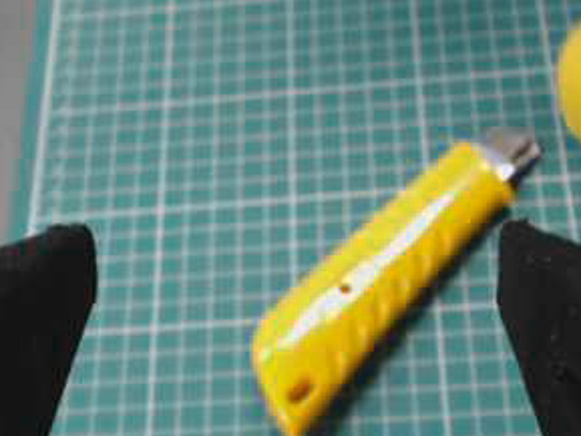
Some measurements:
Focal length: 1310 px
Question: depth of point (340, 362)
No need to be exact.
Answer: 42 centimeters

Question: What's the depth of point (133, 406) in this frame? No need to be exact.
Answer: 43 centimeters

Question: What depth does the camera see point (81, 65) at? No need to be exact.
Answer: 51 centimeters

